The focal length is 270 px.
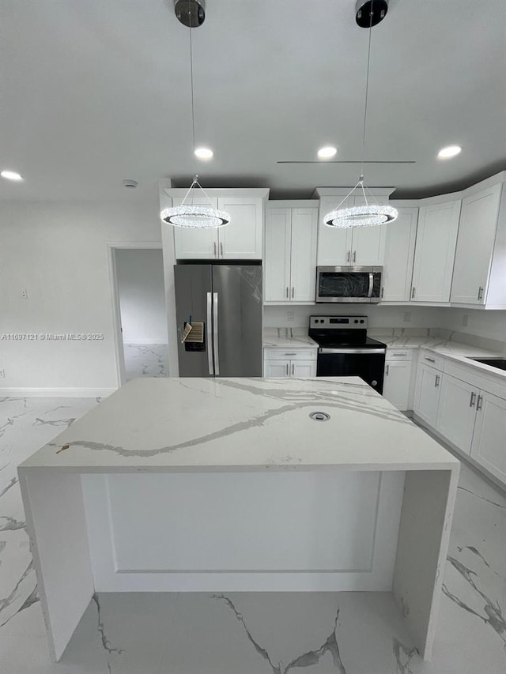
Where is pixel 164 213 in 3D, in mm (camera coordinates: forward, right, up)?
(1549, -505, 701)

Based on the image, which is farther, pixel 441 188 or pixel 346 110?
pixel 441 188

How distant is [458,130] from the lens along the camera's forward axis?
6.27ft

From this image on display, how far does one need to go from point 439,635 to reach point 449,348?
2.45 metres

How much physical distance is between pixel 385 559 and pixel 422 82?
8.10 ft

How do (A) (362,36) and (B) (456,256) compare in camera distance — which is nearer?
(A) (362,36)

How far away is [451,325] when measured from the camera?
3363 millimetres

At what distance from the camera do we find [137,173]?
103 inches

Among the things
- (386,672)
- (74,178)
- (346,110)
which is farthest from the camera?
(74,178)

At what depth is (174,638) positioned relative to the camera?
3.82 ft

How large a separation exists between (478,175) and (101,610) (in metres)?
4.29

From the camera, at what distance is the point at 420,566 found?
3.69ft

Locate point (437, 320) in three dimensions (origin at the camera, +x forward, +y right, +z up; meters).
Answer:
(3.55, 2.41, 0.22)

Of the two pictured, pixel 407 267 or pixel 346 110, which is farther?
pixel 407 267

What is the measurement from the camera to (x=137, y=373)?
4852mm

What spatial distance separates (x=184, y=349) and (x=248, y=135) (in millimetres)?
1902

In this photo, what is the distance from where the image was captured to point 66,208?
3.49 metres

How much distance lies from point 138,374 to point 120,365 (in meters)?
0.94

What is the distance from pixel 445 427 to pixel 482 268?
1549 mm

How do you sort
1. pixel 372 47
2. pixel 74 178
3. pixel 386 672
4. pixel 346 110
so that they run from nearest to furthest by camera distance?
pixel 386 672, pixel 372 47, pixel 346 110, pixel 74 178

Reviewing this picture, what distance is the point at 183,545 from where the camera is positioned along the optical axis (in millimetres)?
1311

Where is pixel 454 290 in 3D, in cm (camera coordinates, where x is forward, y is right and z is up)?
(287, 212, 49)

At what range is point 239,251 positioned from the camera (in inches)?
111
